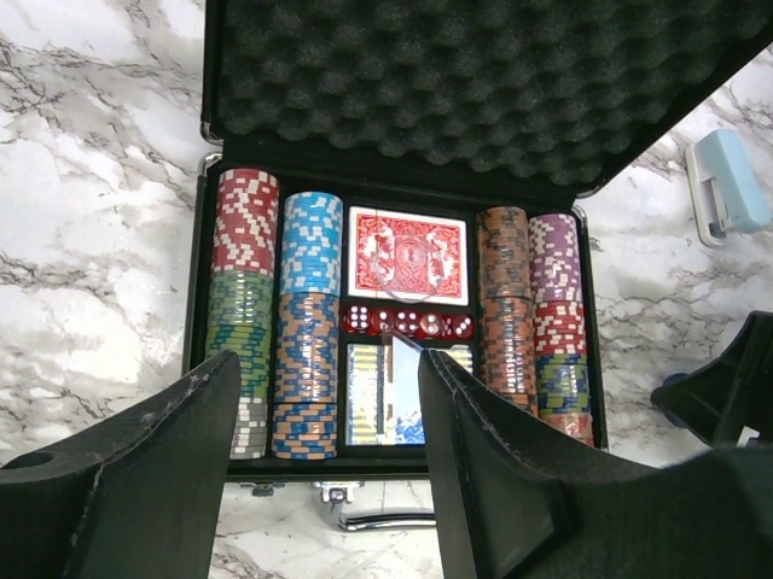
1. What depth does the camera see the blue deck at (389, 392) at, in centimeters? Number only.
34.0
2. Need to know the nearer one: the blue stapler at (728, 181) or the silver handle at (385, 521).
silver handle
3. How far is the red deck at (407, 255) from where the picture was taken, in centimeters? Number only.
37.3
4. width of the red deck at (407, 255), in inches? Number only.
3.5
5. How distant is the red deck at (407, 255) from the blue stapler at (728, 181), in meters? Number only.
0.324
